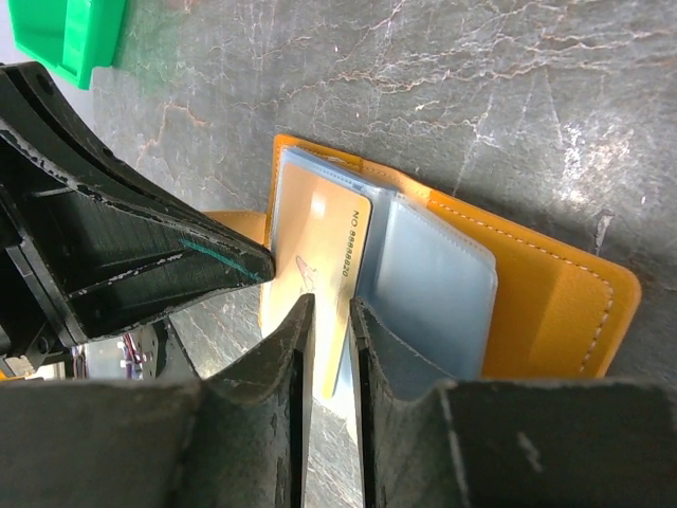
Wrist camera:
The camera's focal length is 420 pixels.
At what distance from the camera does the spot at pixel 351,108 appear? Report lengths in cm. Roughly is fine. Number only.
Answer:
16
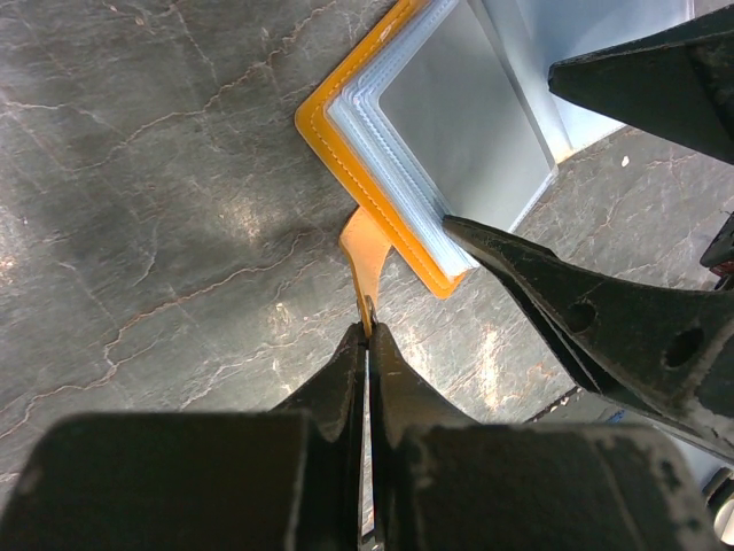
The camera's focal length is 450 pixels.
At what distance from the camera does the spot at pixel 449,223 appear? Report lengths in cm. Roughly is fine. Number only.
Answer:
17
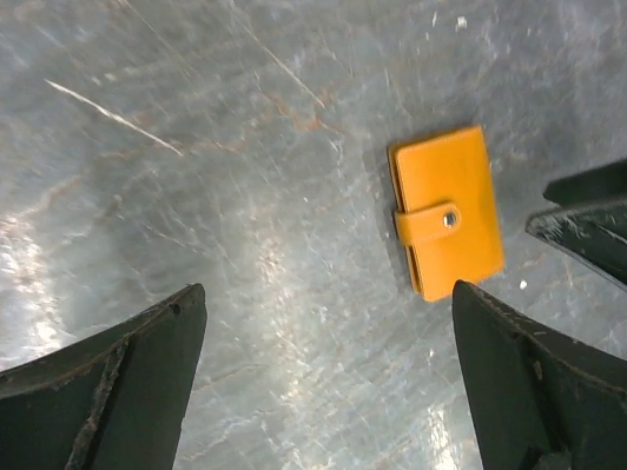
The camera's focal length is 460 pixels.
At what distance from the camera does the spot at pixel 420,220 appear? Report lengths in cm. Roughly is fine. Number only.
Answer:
29
